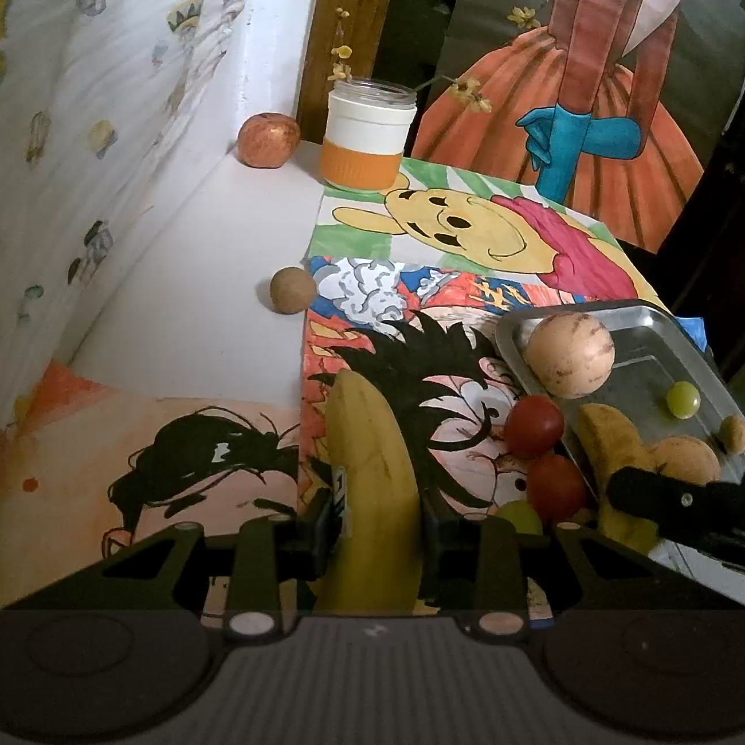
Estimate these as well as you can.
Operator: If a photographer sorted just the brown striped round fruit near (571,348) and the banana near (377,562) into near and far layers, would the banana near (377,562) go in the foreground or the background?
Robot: The foreground
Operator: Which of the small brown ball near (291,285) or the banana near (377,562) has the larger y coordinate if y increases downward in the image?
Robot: The banana
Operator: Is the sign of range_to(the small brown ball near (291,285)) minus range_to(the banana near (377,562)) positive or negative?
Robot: Positive
